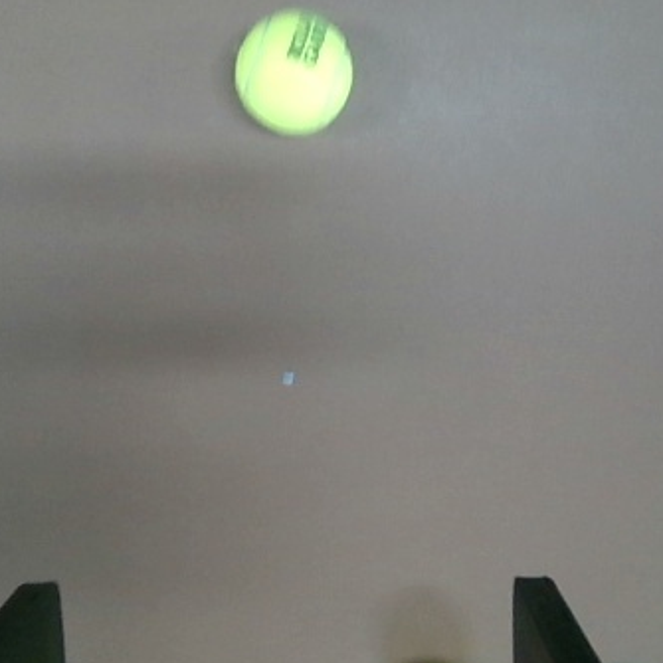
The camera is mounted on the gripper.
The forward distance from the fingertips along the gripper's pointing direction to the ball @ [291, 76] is 11 inches.
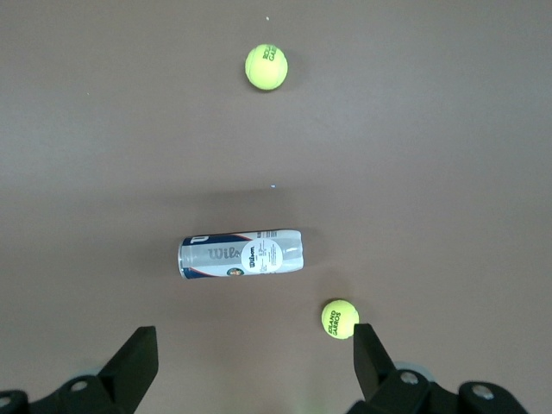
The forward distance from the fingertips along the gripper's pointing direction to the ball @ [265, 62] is 15 inches.
